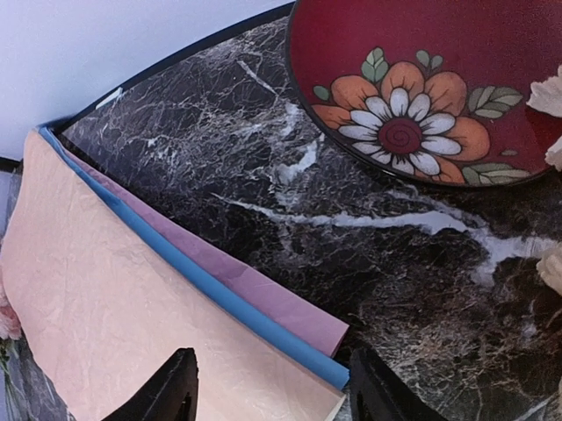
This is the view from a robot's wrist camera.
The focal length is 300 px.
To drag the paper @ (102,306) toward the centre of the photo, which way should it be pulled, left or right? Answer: right
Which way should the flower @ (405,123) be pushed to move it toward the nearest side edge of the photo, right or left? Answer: right
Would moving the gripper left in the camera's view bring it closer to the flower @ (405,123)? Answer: no
